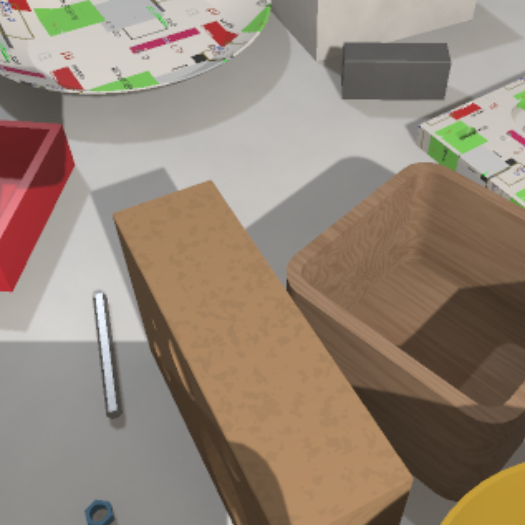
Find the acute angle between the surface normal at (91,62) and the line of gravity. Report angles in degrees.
0°
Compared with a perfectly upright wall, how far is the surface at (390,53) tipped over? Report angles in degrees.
88°
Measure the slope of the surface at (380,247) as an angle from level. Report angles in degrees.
90°
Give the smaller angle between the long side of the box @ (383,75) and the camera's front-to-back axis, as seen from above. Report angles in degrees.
85°
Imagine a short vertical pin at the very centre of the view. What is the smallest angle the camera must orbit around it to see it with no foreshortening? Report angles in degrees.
48°
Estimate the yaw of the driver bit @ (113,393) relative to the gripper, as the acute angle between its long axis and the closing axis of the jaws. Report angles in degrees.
75°
